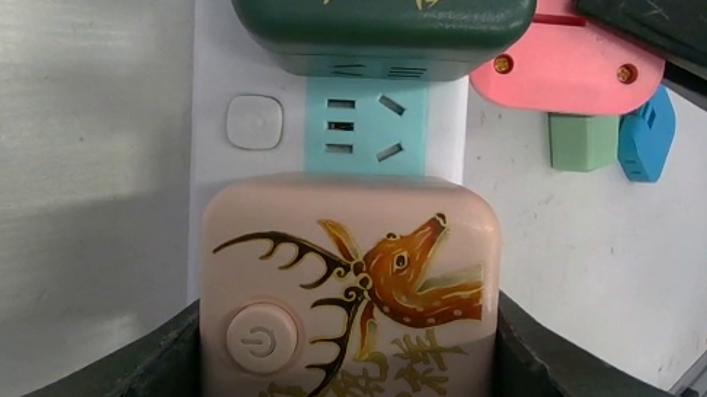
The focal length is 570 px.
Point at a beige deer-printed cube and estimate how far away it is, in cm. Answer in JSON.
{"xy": [351, 288], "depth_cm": 10.2}
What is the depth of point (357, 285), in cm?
10.2
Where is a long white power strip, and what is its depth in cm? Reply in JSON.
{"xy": [234, 70], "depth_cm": 14.7}
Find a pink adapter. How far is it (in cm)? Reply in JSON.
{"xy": [568, 66], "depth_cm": 16.4}
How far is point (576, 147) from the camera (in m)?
0.322
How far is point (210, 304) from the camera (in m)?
0.102
